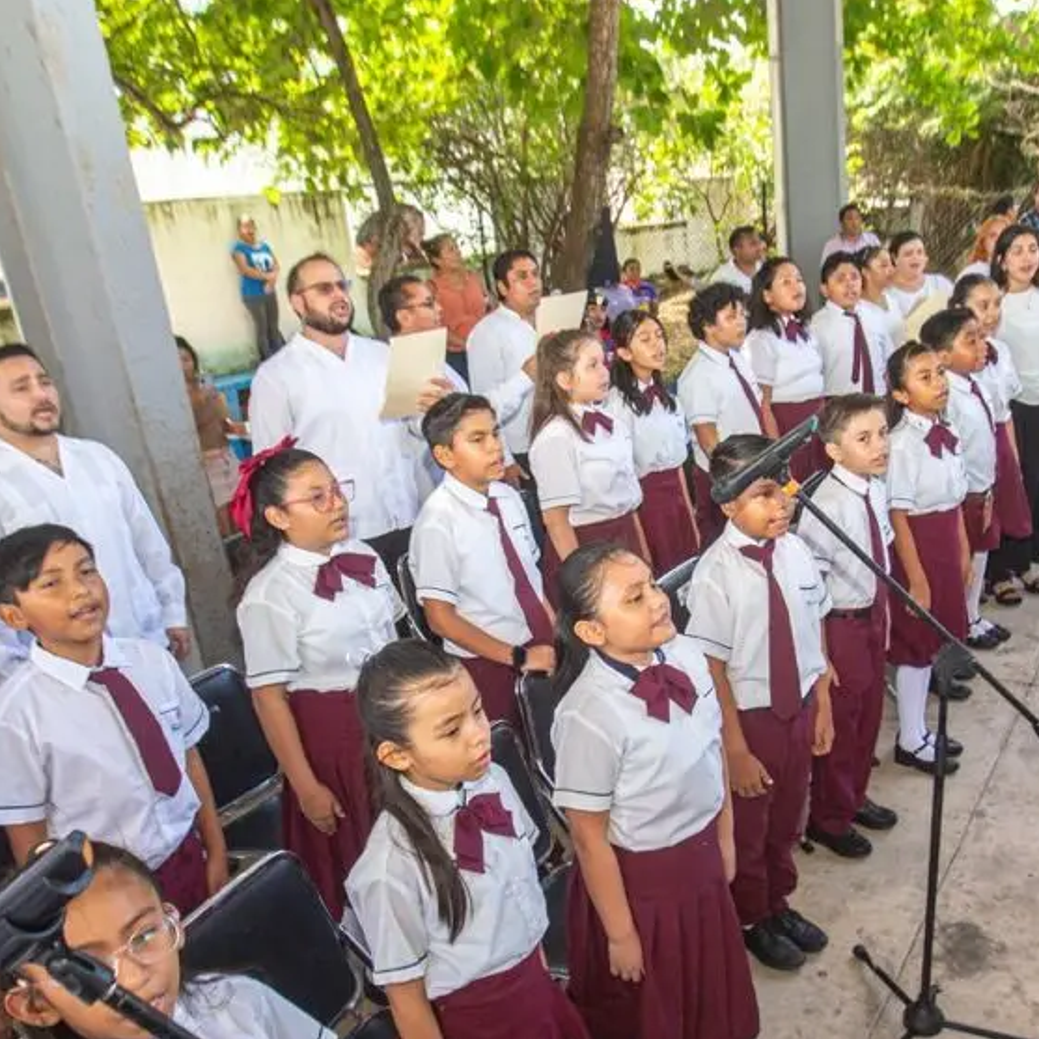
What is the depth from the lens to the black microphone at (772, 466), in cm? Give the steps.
Edge pixels: (712, 499), (820, 423)
Actual span across the line of sight ~ 29.0 cm
Span in pixels = sqrt((820 - 712)**2 + (499 - 423)**2) = 132 px
Focal length ~ 1120 px
Depth = focal length * actual span / span in pixels = 1120 * 29.0 / 132 = 246.1 cm
